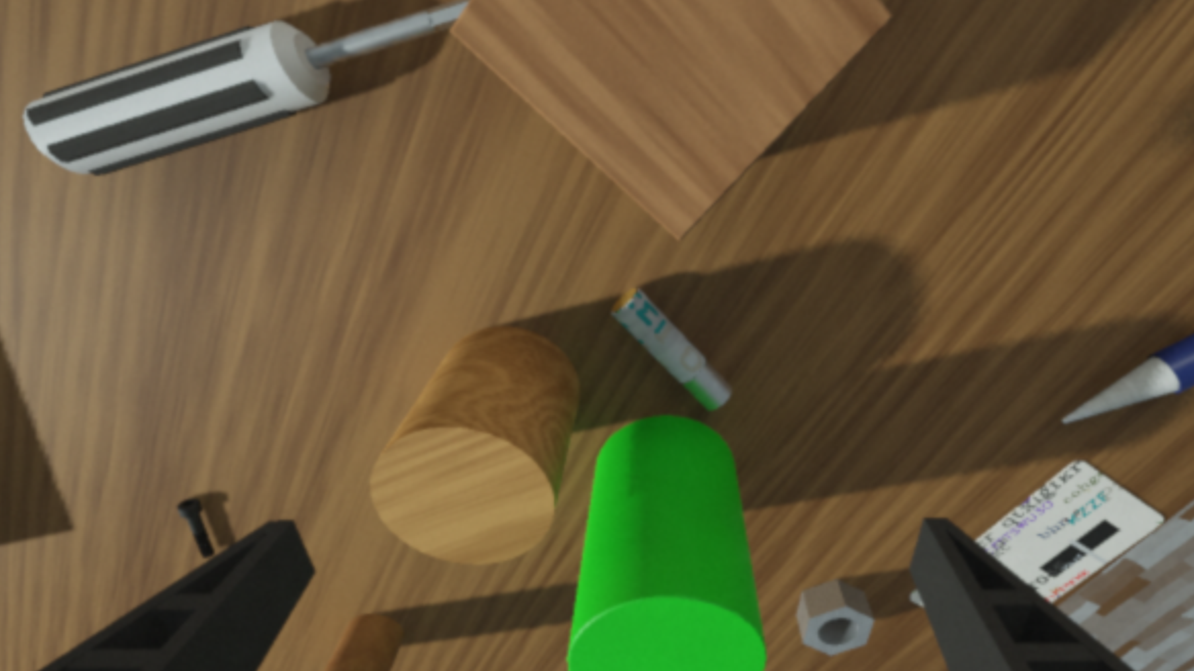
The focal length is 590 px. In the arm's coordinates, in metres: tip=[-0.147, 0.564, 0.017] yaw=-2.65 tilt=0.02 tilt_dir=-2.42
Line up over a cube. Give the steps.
Cube: pixel (671, 9)
Spot straight below the gripper: (633, 322)
Offset right in the picture ≈ 0.011 m
Offset up in the picture ≈ 0.074 m
Picture right, in the arm's axes = (cos(yaw), sin(yaw)) = (cos(-2.65), sin(-2.65)) = (-0.882, -0.472)
Picture up, in the arm's axes = (-sin(yaw), cos(yaw)) = (0.472, -0.882)
Move = offset right × picture right + offset up × picture up = 0.011 × (-0.882, -0.472) + 0.074 × (0.472, -0.882) = (0.025, -0.070) m
Target = tip + move = (-0.147, 0.564) + (0.025, -0.070) = (-0.122, 0.494) m
Length of the move = √(0.025² + (-0.070)²) = 0.074 m
Lined up before moving (within 0.02 m)? 0.074 ≥ 0.02, so no
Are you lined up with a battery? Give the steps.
Battery: pixel (671, 348)
Spot straight below the gripper: (633, 322)
Offset right in the picture ≈ 0.011 m
Offset up in the picture ≈ -0.009 m
Picture right, in the arm's axes = (cos(yaw), sin(yaw)) = (cos(-2.65), sin(-2.65)) = (-0.882, -0.472)
Picture up, in the arm's axes = (-sin(yaw), cos(yaw)) = (0.472, -0.882)
Move = offset right × picture right + offset up × picture up = 0.011 × (-0.882, -0.472) + (-0.009) × (0.472, -0.882) = (-0.014, 0.003) m
Target = tip + move = (-0.147, 0.564) + (-0.014, 0.003) = (-0.161, 0.567) m
Length of the move = √((-0.014)² + 0.003²) = 0.014 m
Lined up (within 0.02 m)? 0.014 < 0.02, so yes
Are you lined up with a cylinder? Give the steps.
Cylinder: pixel (481, 451)
Spot straight below the gripper: (633, 322)
Offset right in the picture ≈ -0.033 m
Offset up in the picture ≈ -0.013 m
Picture right, in the arm's axes = (cos(yaw), sin(yaw)) = (cos(-2.65), sin(-2.65)) = (-0.882, -0.472)
Picture up, in the arm's axes = (-sin(yaw), cos(yaw)) = (0.472, -0.882)
Move = offset right × picture right + offset up × picture up = -0.033 × (-0.882, -0.472) + (-0.013) × (0.472, -0.882) = (0.023, 0.027) m
Target = tip + move = (-0.147, 0.564) + (0.023, 0.027) = (-0.124, 0.591) m
Length of the move = √(0.023² + 0.027²) = 0.035 m
Lined up (within 0.02 m)? 0.035 ≥ 0.02, so no
